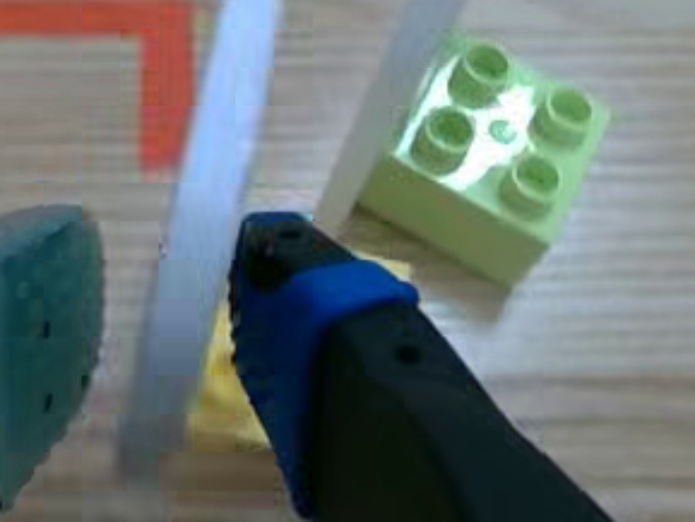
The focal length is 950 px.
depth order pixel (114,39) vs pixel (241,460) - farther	pixel (114,39)
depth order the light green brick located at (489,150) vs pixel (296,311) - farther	the light green brick located at (489,150)
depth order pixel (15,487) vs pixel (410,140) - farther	pixel (410,140)
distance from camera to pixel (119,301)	0.162 meters
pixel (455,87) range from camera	0.164 meters
